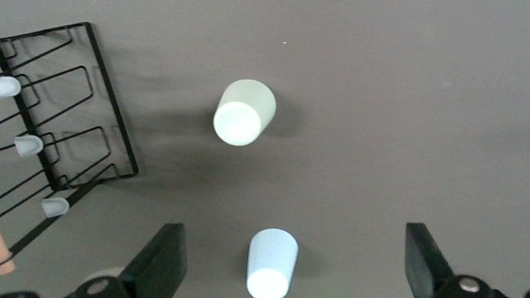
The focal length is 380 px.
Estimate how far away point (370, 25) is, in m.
0.500
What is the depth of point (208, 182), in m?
0.568
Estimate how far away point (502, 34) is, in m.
0.504
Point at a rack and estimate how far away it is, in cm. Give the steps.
Pixel: (65, 105)
Opposite edges: (20, 35), (72, 204)
Size in the image = √((72 − 20)² + (204 − 35)²) = 177 px
Real size ≈ 24.1 cm
Depth = focal length × real size / size in the image = 380 × 24.1 / 177 = 51.7 cm
